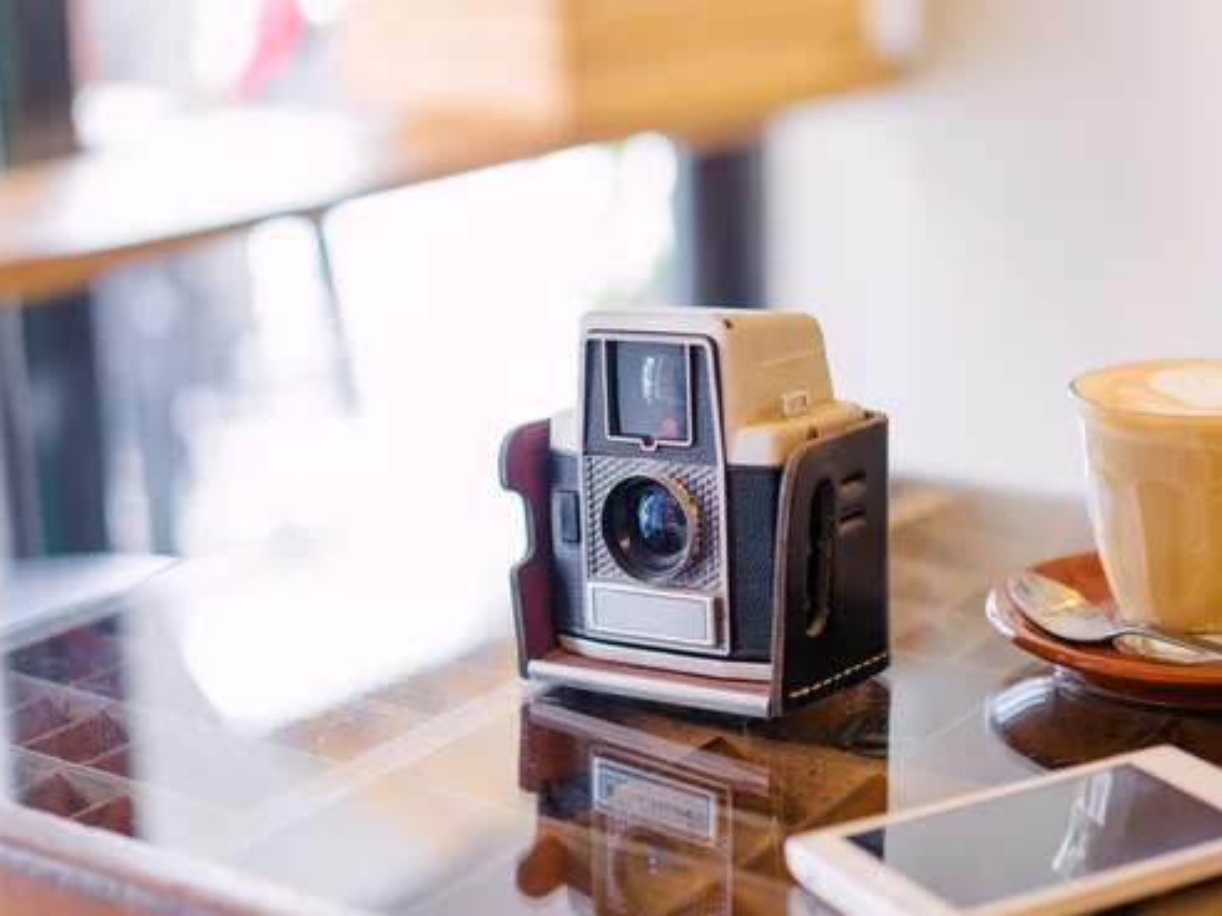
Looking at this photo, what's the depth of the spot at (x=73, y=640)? around 99.9 cm
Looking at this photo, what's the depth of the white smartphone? around 78.8 cm
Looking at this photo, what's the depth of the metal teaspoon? around 92.7 cm
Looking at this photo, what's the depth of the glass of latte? around 90.4 cm
